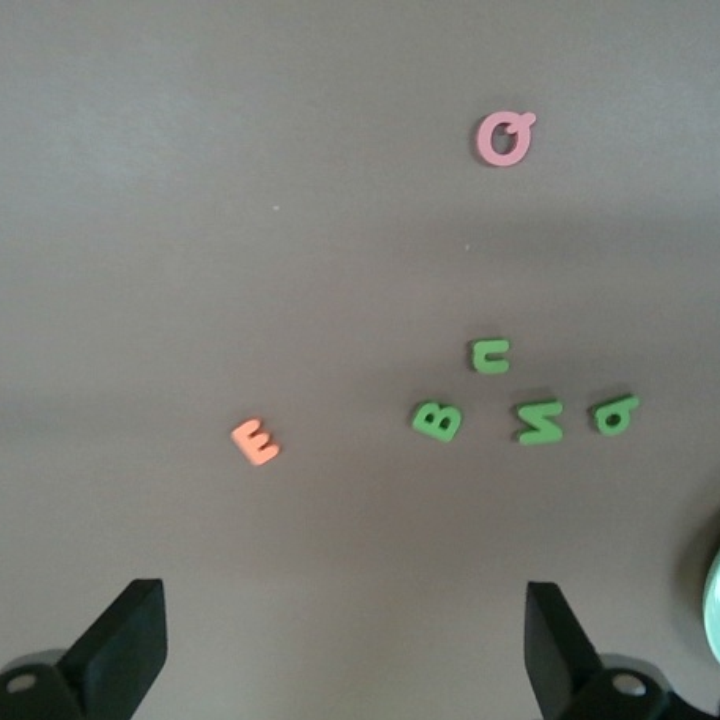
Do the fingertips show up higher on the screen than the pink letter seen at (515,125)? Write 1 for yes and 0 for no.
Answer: 0.
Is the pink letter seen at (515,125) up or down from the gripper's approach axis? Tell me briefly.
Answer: Go up.
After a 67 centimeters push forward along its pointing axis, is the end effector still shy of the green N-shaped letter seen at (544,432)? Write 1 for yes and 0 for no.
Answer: 0
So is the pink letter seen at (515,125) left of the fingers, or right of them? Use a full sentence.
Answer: The pink letter seen at (515,125) lies to the gripper's right.
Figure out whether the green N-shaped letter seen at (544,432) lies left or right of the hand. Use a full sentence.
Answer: To grasp the green N-shaped letter seen at (544,432), the jaws have to slide right.
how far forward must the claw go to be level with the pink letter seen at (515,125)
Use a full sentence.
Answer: Along the tool axis, the pink letter seen at (515,125) sits beyond the tool tip by 23.1 centimeters.
